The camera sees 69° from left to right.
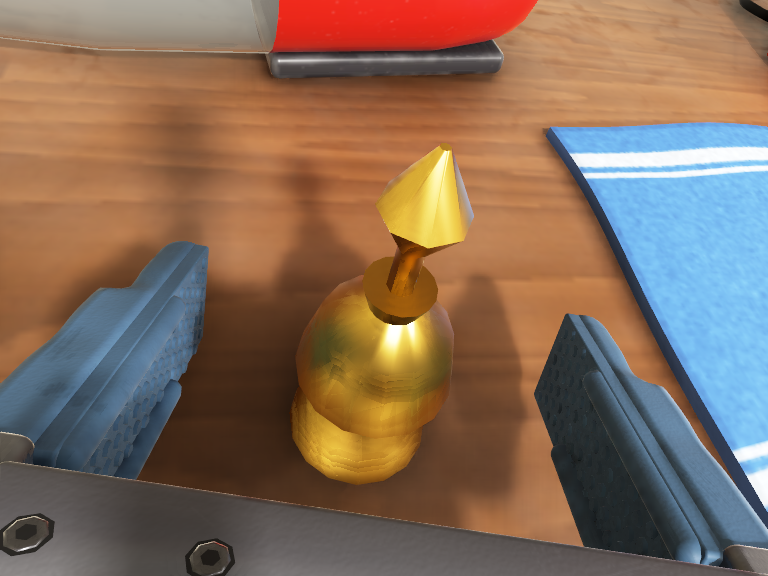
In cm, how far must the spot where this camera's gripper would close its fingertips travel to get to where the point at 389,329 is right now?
3.5

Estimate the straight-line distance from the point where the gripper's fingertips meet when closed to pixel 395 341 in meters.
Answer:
0.035

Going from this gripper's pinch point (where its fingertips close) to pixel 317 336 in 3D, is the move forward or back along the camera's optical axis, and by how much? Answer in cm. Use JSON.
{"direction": "back", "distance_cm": 2.8}

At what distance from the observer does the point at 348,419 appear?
127 millimetres

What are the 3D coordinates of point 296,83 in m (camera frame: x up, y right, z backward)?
(0.095, -0.041, -0.263)

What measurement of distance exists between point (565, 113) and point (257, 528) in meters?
0.276

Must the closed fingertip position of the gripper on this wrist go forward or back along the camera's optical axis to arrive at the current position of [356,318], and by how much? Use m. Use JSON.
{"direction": "back", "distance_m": 0.033}

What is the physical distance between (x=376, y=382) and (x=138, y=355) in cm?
4.7

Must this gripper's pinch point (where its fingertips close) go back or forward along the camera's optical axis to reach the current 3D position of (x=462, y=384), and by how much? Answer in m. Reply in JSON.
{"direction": "forward", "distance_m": 0.026}

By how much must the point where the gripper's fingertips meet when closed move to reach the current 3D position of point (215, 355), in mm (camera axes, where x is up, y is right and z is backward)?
(-11, -50, -17)

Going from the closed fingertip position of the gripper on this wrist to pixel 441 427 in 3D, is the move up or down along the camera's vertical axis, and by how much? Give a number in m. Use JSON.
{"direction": "down", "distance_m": 0.032}

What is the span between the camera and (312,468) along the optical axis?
0.155m

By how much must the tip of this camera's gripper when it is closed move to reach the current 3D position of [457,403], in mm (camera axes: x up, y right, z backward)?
(-26, 23, -22)

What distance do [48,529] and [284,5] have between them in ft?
0.688

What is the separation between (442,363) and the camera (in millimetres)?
125

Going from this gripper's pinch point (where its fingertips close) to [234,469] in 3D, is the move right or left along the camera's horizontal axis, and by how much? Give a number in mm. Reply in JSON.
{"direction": "left", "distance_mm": 40}

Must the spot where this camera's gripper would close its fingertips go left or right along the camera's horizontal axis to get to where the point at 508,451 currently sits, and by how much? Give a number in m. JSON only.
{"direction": "right", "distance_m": 0.038}

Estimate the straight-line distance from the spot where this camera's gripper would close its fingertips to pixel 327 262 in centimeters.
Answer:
5.4

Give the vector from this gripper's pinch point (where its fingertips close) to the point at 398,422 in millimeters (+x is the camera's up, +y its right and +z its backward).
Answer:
(-21, 4, 26)

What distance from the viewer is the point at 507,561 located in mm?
63
